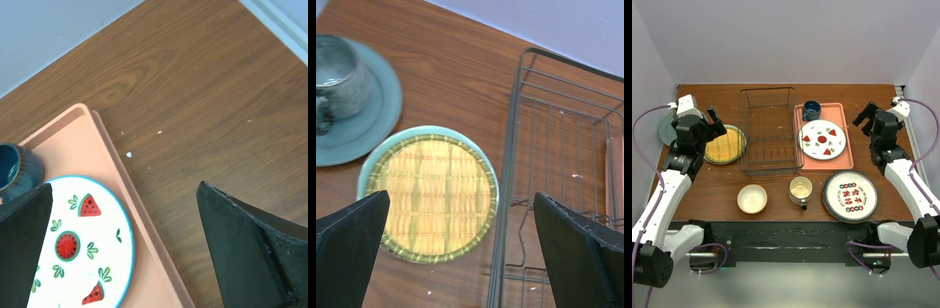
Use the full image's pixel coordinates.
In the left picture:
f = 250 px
> What's the left-right separation from the fingertips to the cup at <6, 170>? [cm] Roughly is fine.
left: 19
> If the hand keeps moving straight where it points, how far until the fingertips are level with the plate at <76, 251>? [cm] Roughly is fine.
4
> How far forward must the end effector still travel before its fingertips draw even with the cup at <6, 170>? [cm] Roughly is fine.
16
> Is the plate at <76, 251> on the left or right of the gripper as seen in the photo?
left
